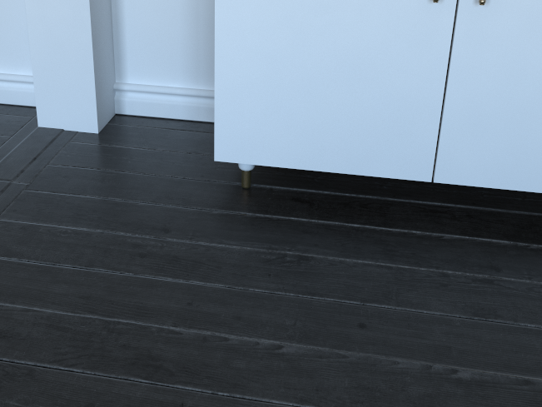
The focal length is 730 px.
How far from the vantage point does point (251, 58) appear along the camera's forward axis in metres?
1.91

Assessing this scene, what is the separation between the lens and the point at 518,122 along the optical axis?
6.22ft

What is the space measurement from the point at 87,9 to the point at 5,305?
106 cm

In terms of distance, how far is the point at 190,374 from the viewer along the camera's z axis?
150cm

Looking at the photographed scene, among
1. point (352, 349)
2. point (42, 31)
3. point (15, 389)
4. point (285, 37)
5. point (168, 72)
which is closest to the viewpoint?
point (15, 389)

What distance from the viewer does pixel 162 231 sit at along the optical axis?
196cm

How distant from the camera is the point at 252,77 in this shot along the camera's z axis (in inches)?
76.2

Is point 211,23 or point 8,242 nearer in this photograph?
point 8,242

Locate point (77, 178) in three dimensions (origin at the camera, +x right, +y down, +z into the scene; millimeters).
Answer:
(-589, -75, 2205)

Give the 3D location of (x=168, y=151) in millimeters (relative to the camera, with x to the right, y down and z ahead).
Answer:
(-338, -173, 2398)

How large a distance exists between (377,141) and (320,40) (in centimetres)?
32

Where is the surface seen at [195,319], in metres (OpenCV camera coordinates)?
(-0.17, 0.26, 1.65)

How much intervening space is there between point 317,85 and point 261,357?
0.74 m

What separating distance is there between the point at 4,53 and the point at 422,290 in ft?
5.73

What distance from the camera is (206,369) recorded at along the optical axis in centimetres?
152

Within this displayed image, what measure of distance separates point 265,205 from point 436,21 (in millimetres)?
694

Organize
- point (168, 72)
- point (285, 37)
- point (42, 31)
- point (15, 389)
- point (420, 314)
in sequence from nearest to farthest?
point (15, 389)
point (420, 314)
point (285, 37)
point (42, 31)
point (168, 72)

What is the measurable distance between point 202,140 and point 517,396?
134 centimetres

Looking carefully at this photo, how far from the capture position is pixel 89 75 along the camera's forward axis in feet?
7.85

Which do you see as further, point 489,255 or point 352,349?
point 489,255

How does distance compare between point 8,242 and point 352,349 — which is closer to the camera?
point 352,349

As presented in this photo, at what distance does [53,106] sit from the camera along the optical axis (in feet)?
8.10

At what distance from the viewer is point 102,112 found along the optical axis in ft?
8.25
